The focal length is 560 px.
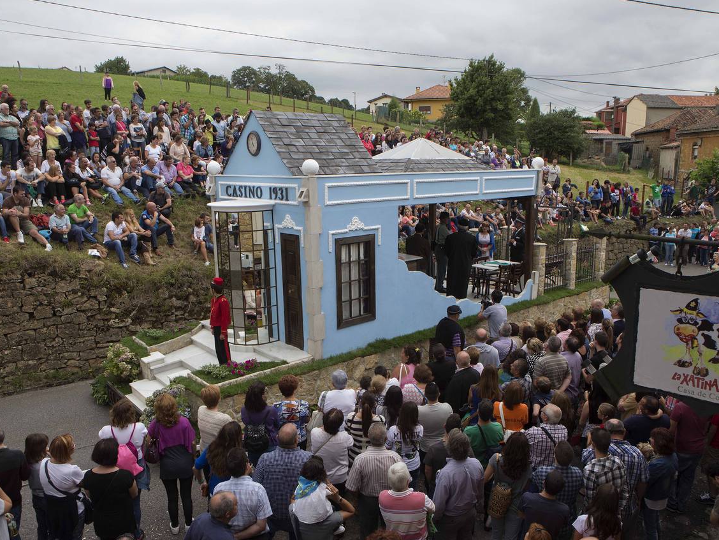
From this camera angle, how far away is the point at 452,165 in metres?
13.3

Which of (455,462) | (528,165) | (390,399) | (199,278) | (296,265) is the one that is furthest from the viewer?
(528,165)

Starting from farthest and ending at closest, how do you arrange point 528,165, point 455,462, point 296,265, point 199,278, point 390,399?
point 528,165, point 199,278, point 296,265, point 390,399, point 455,462

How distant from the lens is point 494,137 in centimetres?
4413

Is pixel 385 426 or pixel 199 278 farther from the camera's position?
pixel 199 278

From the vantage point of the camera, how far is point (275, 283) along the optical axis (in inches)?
429

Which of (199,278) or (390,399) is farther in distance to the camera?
(199,278)

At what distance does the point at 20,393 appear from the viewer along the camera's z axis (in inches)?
426

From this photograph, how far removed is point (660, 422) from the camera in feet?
20.3

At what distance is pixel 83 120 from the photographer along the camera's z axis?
16012mm

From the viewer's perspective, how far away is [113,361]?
10.5 metres

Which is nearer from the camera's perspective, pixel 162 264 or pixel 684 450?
pixel 684 450

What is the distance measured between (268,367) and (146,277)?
161 inches

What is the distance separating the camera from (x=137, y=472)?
5727 millimetres

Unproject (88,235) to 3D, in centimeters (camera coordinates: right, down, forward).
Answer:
(-612, -78, 1271)

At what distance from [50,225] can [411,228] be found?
999 cm

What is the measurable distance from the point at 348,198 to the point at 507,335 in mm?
3908

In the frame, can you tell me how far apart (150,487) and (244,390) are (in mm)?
2281

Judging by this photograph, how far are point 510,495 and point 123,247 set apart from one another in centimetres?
1066

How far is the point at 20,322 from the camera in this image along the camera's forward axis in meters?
10.9

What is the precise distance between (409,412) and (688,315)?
2.71 metres

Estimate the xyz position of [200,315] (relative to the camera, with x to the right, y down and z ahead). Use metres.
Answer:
(-3.64, 1.04, 12.89)

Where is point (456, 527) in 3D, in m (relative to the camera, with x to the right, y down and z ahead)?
(0.90, 2.40, 5.24)
